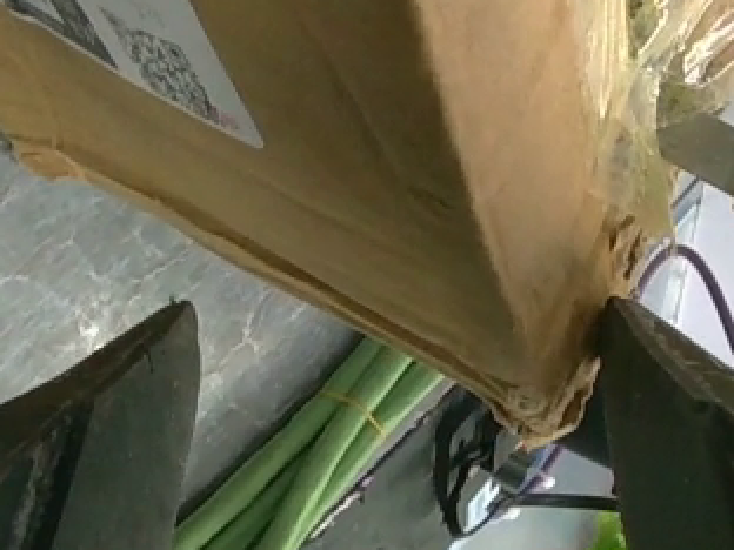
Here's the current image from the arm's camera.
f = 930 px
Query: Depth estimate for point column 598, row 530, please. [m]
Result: 0.821 m
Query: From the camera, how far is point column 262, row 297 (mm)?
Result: 302 mm
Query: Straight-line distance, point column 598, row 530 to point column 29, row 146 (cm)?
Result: 72.8 cm
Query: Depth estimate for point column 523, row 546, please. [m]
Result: 0.658 m
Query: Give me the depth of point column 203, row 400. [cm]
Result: 29.6 cm
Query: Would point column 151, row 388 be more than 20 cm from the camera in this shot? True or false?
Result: false
